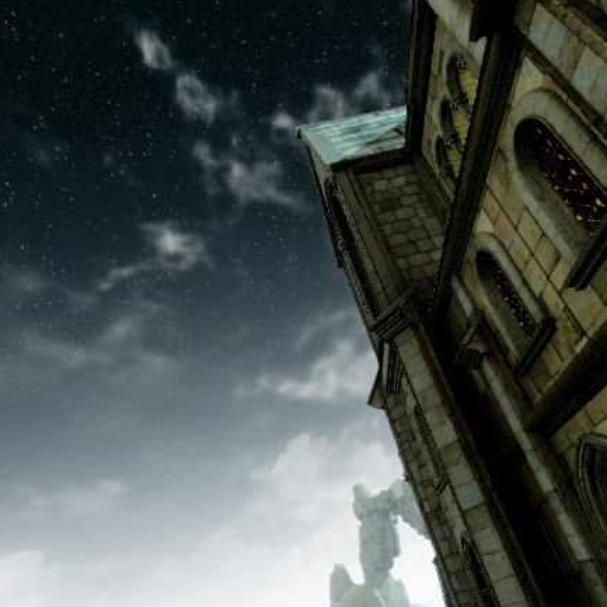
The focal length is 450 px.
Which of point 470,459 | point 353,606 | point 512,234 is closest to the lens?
point 512,234

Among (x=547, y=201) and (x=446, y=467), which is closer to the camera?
(x=547, y=201)

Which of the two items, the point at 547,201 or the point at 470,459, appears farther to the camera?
the point at 470,459

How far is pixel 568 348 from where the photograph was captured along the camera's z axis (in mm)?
5601

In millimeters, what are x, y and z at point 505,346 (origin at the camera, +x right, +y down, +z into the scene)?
(3508, 759, 7389)

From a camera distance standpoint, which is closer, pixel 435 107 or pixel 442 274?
pixel 442 274

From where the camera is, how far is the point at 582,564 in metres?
5.76

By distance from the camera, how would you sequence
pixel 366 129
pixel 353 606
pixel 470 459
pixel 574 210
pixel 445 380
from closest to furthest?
pixel 574 210 → pixel 470 459 → pixel 445 380 → pixel 366 129 → pixel 353 606

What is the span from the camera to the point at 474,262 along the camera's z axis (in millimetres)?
7795

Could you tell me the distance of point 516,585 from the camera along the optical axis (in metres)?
6.62

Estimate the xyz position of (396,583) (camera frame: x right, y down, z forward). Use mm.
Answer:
(16297, 48791, 72067)

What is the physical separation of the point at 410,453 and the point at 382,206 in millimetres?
6906

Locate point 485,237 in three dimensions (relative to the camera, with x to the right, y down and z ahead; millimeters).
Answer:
(2996, -1047, 7181)

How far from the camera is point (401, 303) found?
9.74m

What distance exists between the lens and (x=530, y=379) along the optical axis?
6.75m

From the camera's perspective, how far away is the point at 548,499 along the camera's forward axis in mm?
6362

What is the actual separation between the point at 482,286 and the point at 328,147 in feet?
31.6

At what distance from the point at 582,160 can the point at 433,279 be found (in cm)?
627

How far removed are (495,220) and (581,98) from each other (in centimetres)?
279

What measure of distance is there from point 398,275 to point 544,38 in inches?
266

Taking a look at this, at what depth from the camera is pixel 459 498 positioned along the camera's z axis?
778 cm

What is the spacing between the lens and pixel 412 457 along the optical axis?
11776mm

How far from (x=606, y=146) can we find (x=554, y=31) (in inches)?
47.1
